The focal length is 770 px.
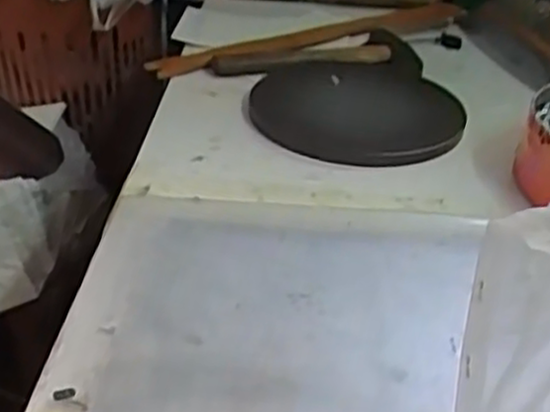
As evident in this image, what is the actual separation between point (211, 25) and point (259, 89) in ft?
0.514

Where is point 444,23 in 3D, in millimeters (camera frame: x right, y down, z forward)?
(185, -200, 829)

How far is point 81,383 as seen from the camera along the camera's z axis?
0.394 m

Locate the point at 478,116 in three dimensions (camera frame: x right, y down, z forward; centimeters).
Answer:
(17.7, -7.8, 66.2)

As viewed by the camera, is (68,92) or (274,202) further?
(68,92)

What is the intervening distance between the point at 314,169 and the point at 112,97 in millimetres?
408

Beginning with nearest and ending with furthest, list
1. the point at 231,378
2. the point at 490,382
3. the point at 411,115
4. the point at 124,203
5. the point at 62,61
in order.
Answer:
1. the point at 490,382
2. the point at 231,378
3. the point at 124,203
4. the point at 411,115
5. the point at 62,61

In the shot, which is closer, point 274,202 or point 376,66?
point 274,202

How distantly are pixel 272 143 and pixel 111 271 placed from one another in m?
0.195

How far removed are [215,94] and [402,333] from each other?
32.3 cm

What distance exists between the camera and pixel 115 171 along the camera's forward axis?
994 millimetres

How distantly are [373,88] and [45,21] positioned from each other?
384 mm

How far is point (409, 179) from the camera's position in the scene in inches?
22.87

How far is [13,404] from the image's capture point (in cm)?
89.3

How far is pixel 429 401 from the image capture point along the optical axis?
15.37 inches

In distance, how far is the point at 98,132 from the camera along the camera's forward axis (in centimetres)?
94.7

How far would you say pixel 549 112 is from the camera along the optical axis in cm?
59.2

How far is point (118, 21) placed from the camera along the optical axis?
83.2 cm

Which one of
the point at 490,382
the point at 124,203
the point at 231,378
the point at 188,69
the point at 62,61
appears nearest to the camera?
the point at 490,382

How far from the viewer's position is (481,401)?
337 millimetres

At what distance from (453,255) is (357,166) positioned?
11.5 centimetres

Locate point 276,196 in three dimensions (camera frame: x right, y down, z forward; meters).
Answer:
(0.001, -0.007, 0.548)

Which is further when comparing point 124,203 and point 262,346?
point 124,203
